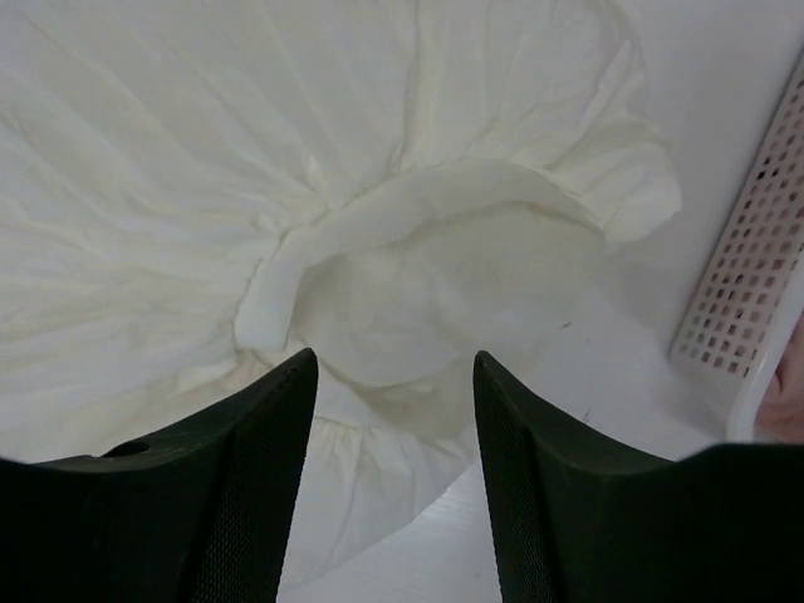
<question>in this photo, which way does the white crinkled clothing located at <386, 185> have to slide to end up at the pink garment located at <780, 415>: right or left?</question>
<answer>Right.</answer>
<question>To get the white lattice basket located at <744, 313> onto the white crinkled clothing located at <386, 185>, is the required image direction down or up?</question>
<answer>Up.</answer>
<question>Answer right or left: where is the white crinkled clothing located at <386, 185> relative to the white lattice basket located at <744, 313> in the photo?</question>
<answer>Left.</answer>
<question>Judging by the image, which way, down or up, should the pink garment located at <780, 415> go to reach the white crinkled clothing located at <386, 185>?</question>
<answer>Up.</answer>
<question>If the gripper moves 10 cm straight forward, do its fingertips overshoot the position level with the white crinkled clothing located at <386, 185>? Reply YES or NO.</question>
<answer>NO.</answer>
